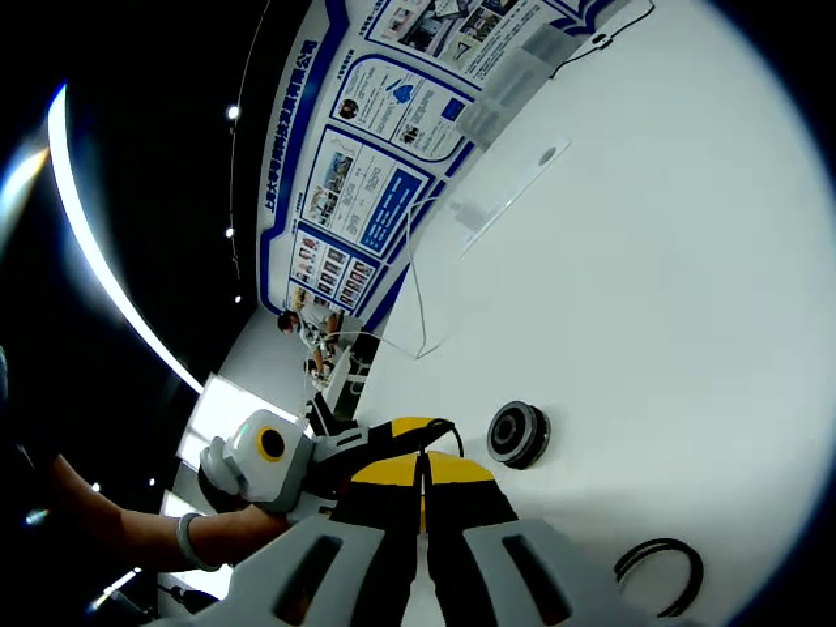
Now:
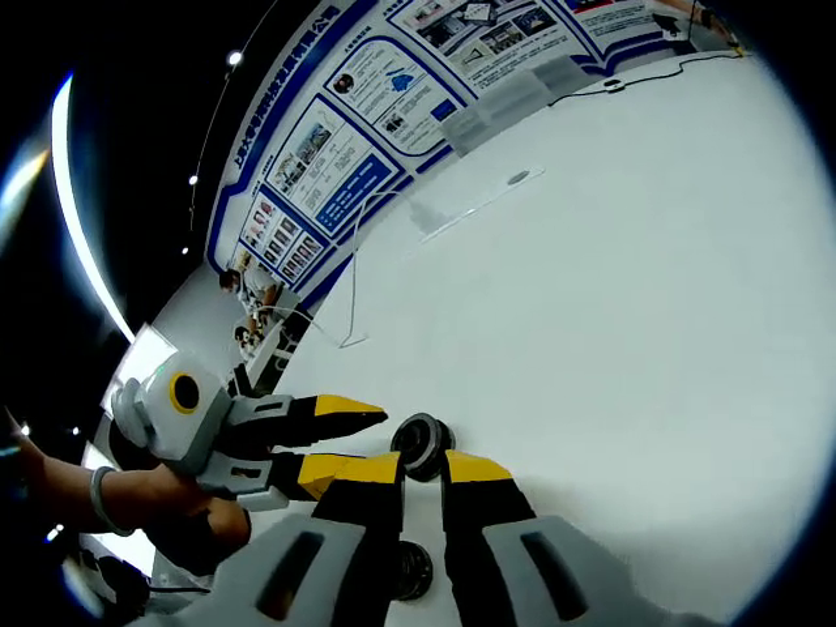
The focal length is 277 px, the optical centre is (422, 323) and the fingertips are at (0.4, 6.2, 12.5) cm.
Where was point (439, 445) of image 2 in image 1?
[535, 429]
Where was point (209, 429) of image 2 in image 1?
[297, 471]
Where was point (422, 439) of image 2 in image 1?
[518, 427]
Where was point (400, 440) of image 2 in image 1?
[495, 432]
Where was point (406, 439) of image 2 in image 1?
[502, 430]
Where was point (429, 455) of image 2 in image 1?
[526, 441]
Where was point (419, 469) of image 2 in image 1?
[520, 456]
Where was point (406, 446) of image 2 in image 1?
[503, 436]
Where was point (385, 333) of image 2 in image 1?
[461, 334]
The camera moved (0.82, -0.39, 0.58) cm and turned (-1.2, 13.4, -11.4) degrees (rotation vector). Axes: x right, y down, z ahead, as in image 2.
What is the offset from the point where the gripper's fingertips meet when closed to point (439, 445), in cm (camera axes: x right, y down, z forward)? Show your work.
Same point in image 1: (535, 429)
Lens distortion: too large to triangulate
Estimated depth ≈ 15.1 cm
Right of the camera ≈ 1.0 cm
Down from the camera ≈ 7.1 cm
Offset = (right, down, depth) - fingertips = (1.0, 7.1, 15.1) - (0.4, 6.2, 12.5) = (0.6, 0.9, 2.6) cm
If I closed now, would that point be between the fingertips? no
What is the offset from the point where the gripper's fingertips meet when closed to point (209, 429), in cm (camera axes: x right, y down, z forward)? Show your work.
Same point in image 1: (297, 471)
Lens distortion: too large to triangulate
Estimated depth ≈ 13.8 cm
Right of the camera ≈ -14.7 cm
Down from the camera ≈ 7.3 cm
Offset = (right, down, depth) - fingertips = (-14.7, 7.3, 13.8) - (0.4, 6.2, 12.5) = (-15.1, 1.1, 1.3) cm
If I closed now, would that point be between the fingertips? no
